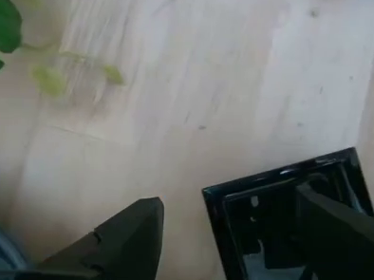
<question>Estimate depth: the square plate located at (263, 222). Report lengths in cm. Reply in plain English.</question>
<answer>The square plate located at (263, 222) appears at a camera distance of 11.5 centimetres.</answer>
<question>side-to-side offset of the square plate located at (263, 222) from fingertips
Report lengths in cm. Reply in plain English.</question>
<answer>Taken left-right from the claw, the square plate located at (263, 222) is located 1.4 centimetres right.</answer>
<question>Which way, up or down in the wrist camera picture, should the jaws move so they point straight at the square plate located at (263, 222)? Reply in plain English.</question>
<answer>To face the square plate located at (263, 222) head-on, the arm should shift in its camera frame down.</answer>
